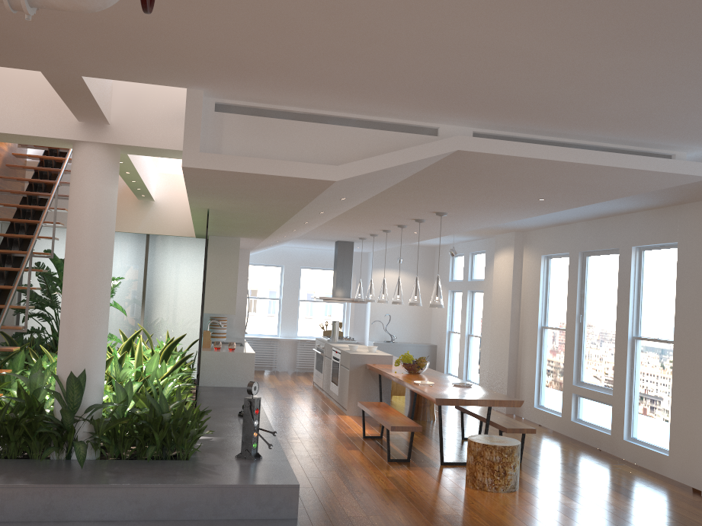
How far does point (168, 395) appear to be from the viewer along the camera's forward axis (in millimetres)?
5460

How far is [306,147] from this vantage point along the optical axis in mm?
4042

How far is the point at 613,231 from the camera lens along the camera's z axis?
7837 millimetres

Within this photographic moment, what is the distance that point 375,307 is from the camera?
13626 mm

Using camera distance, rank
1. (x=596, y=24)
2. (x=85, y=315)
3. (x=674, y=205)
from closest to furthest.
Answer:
(x=596, y=24)
(x=85, y=315)
(x=674, y=205)

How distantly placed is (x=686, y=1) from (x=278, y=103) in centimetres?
226

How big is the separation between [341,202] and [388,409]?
2674mm

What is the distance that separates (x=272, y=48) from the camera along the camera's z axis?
3.08m

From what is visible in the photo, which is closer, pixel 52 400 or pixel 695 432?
pixel 52 400

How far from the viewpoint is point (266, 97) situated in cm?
387

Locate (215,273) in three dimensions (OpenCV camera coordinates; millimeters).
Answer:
(-1711, 135, 8517)

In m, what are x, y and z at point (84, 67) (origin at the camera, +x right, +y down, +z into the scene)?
(-1.38, -1.01, 3.51)

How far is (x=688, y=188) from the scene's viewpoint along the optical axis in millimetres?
5875

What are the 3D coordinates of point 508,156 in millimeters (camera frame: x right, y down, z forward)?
(977, -661, 4201)

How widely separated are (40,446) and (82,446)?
0.37 m

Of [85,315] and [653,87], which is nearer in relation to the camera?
[653,87]

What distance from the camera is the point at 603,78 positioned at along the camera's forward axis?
3236 millimetres

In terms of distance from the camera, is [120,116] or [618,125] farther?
[120,116]

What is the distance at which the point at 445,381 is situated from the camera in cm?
759

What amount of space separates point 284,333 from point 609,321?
7.34 meters

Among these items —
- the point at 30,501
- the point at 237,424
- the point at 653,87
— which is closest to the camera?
the point at 653,87

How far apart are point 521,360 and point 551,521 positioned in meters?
4.93

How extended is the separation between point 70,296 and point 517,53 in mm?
3387
